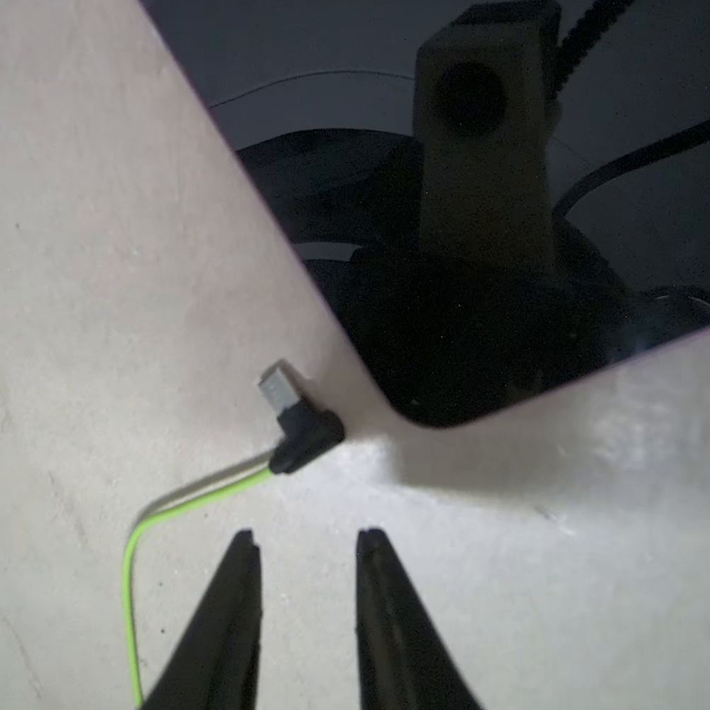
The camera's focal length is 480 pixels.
end effector to the black plug at (314, 430) axial ... 0.022 metres
